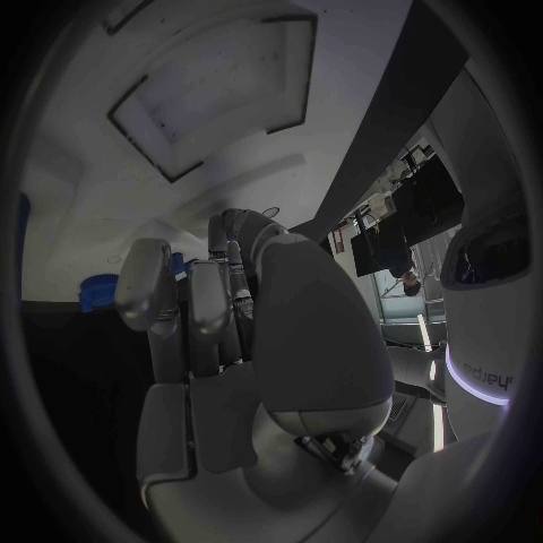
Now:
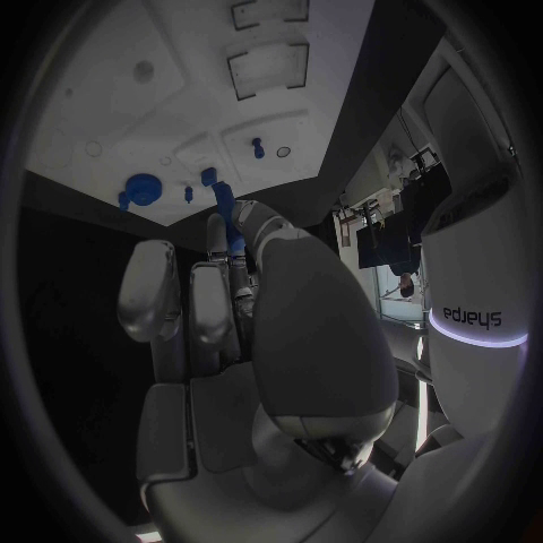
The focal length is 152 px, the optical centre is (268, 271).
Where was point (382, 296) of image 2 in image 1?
[382, 296]
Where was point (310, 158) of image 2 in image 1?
[306, 206]
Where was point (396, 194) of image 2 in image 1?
[387, 195]
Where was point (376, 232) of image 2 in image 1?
[370, 238]
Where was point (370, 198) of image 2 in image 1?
[362, 205]
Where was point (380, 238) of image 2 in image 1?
[376, 244]
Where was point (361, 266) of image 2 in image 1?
[359, 274]
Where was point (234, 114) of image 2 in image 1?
[185, 189]
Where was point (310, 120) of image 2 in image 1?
[307, 166]
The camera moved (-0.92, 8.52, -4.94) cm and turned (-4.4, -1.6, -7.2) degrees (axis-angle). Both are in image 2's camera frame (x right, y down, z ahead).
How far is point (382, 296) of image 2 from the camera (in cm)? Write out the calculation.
Same point in image 1: (382, 296)
Lens distortion: too large to triangulate
Depth by eye ~ 311.4 cm
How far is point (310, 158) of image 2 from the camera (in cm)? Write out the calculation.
Same point in image 1: (306, 206)
Lens distortion: too large to triangulate
Depth by eye ~ 24.5 cm
